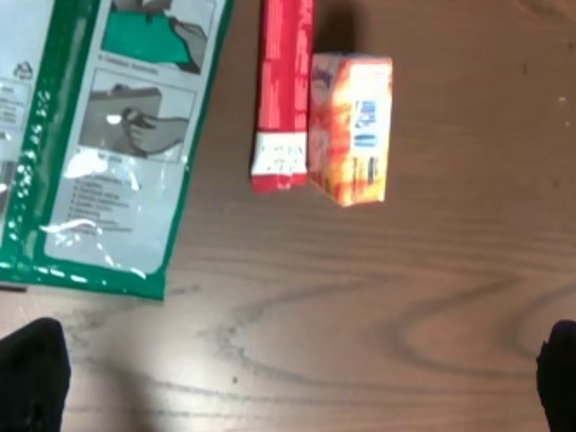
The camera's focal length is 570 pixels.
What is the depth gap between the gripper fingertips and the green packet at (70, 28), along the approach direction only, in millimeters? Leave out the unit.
191
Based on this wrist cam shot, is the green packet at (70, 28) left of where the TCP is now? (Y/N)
Y
